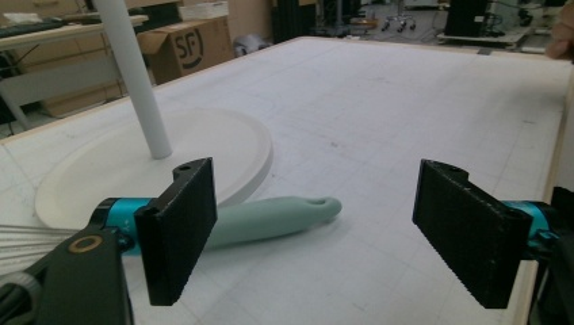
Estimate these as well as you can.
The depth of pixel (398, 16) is 12.8 ft.
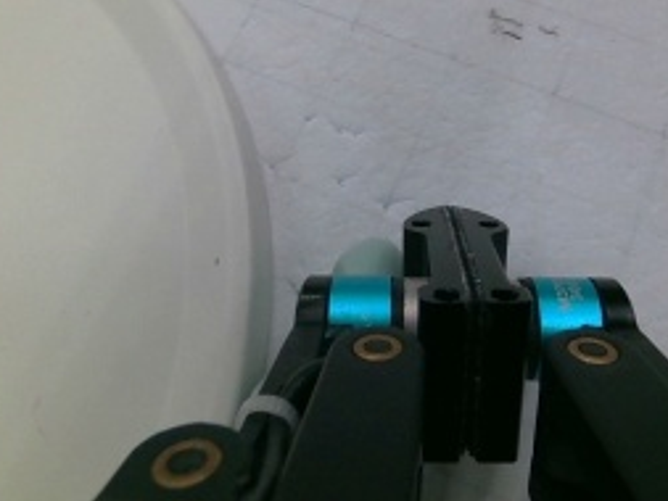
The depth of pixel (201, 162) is 0.4 ft.
